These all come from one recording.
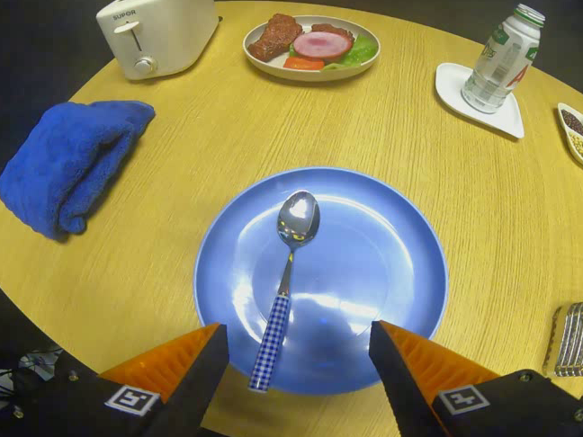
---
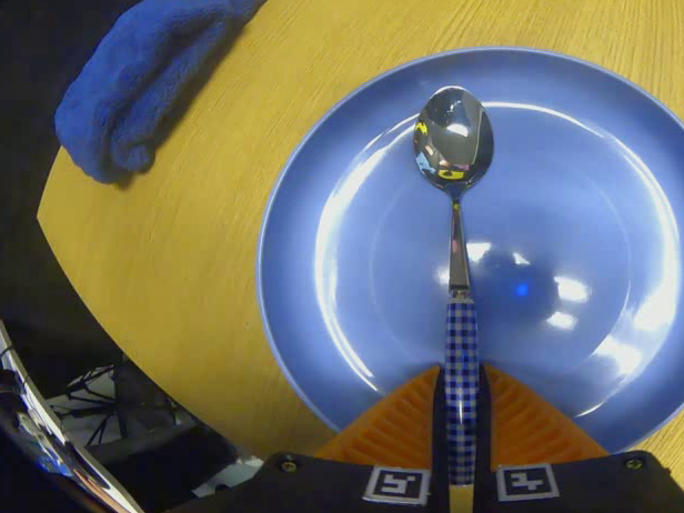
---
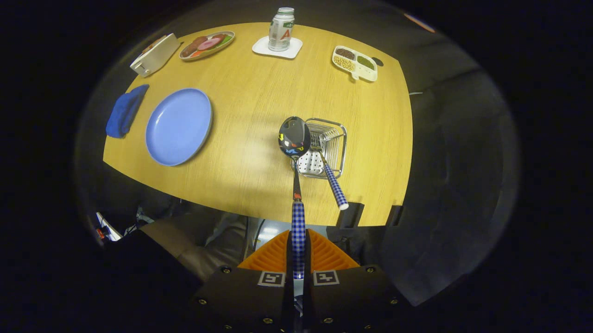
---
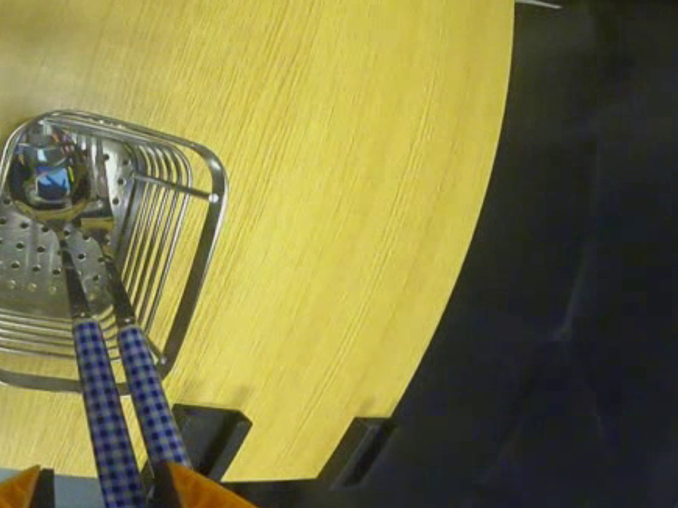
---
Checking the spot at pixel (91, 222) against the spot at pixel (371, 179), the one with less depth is the spot at pixel (91, 222).
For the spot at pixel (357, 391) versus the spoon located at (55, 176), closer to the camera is the spoon located at (55, 176).
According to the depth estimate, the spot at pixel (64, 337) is 245 mm from the camera.
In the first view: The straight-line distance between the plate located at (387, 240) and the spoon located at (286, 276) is 95 mm.
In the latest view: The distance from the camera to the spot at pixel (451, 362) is 492 mm.
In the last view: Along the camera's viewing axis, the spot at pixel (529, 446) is 608 mm out.
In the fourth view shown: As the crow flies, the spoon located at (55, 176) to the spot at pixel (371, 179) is 217 mm.
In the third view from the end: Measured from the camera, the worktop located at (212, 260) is 208 mm away.
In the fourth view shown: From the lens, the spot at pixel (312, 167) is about 328 mm away.
